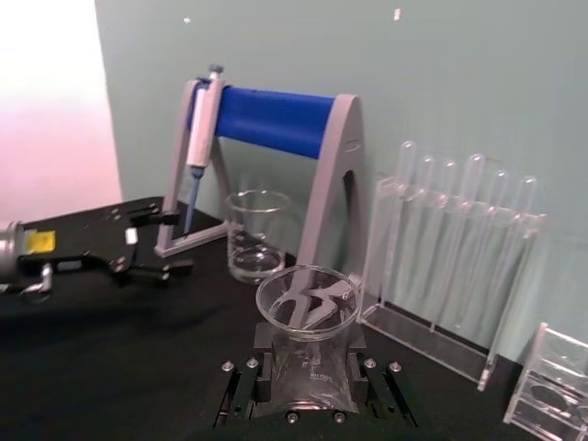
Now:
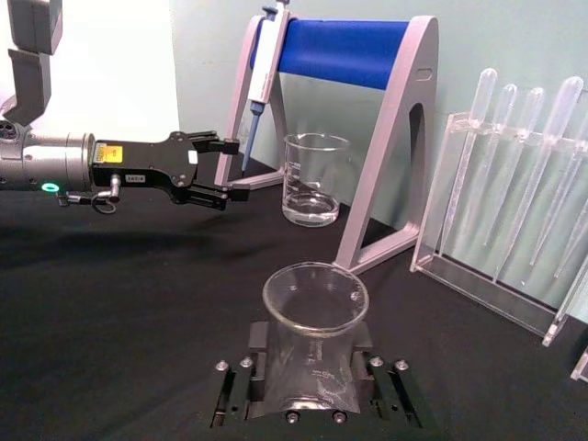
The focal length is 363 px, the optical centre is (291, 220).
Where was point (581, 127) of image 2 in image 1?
[489, 191]
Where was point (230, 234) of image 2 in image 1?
[175, 301]
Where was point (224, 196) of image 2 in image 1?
[166, 275]
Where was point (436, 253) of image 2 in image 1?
[379, 302]
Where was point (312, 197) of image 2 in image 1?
[258, 252]
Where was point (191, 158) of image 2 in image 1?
[130, 237]
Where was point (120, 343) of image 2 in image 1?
out of view
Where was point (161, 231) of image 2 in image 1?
[101, 305]
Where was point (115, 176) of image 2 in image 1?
[46, 266]
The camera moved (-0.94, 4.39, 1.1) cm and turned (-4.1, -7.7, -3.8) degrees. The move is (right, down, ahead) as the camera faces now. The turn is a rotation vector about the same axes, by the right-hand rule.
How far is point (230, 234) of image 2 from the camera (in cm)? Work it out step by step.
Match in image 1: (175, 301)
Lens distortion: small
Without the rotation = (175, 301) rotated by (4.1, 7.7, 3.8) degrees = (224, 266)
Shift in y = 266 - 234 = 32 px
Pixels from centre = 266 - 220 = 46 px
Depth = (focal length × move down - pixels from centre × move ahead) / shift = (363 × 4.39 - 46 × 1.1) / 32 = (1593.57 - 50.6) / 32 = 1542.97 / 32 = 48.2 cm
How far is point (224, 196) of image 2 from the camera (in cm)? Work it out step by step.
Match in image 1: (166, 275)
Lens distortion: small
Without the rotation = (166, 275) rotated by (4.1, 7.7, 3.8) degrees = (217, 241)
Shift in y = 241 - 196 = 45 px
Pixels from centre = 241 - 220 = 21 px
Depth = (focal length × move down - pixels from centre × move ahead) / shift = (363 × 4.39 - 21 × 1.1) / 45 = (1593.57 - 23.1) / 45 = 1570.47 / 45 = 34.9 cm
